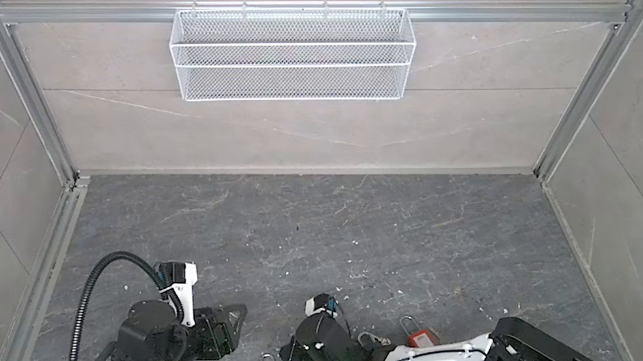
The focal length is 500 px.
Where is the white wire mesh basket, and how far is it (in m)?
(220, 61), 1.023 m
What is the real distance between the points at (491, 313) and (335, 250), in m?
0.34
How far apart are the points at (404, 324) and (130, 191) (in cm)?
70.3
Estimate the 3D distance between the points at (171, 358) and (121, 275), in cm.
47.6
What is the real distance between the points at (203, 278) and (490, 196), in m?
0.70
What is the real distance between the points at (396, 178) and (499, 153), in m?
0.27
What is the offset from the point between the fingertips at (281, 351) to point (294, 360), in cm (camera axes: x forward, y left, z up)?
-10.3, -2.1, 1.4
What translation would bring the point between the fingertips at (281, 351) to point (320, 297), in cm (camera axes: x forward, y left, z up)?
-4.4, -6.7, 10.7
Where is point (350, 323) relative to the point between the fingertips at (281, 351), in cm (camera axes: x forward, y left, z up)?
6.0, -13.4, 4.0
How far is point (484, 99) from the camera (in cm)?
110.7
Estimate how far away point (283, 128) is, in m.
1.17
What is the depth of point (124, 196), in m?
1.19
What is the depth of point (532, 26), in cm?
98.3
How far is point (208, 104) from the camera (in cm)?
110.4
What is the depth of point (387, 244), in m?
1.10
